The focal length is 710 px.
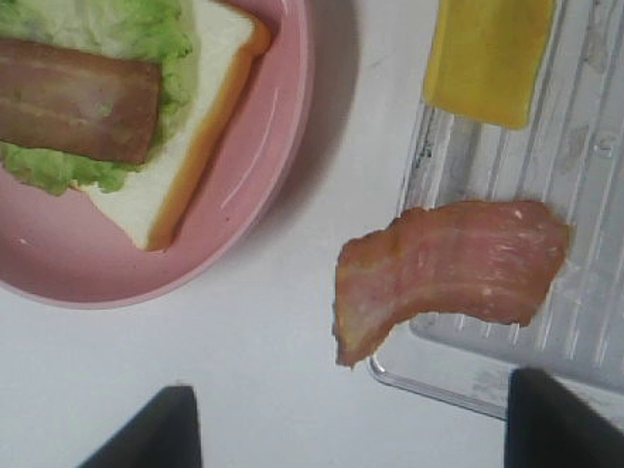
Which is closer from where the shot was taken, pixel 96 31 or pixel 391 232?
pixel 391 232

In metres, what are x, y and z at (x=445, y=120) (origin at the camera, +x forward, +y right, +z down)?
(0.286, 0.054, -0.046)

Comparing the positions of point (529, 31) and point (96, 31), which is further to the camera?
point (96, 31)

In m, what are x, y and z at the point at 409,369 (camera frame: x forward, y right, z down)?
(0.297, 0.041, 0.058)

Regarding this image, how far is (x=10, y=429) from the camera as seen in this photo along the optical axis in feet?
1.173

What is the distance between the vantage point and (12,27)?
313mm

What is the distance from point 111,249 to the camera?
12.81 inches

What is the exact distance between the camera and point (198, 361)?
0.325 meters

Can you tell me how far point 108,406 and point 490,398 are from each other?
0.178 metres

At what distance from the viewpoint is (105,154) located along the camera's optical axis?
0.969 feet

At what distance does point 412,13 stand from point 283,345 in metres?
0.151

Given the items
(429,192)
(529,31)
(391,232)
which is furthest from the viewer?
(429,192)

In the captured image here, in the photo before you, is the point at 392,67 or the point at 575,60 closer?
the point at 575,60

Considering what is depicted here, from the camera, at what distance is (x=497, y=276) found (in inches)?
10.33

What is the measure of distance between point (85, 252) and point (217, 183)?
7.1 cm

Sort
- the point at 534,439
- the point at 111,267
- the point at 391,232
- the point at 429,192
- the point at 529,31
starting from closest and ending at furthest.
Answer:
the point at 534,439, the point at 391,232, the point at 529,31, the point at 429,192, the point at 111,267

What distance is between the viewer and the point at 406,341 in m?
0.297

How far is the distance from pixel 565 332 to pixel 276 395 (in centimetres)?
12.7

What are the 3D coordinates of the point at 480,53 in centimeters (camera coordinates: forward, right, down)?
(25.1, 6.0, -6.4)

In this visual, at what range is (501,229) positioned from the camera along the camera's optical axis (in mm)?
270

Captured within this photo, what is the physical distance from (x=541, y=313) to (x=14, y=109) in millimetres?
234

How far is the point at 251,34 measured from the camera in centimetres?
28.4

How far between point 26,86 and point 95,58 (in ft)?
0.110
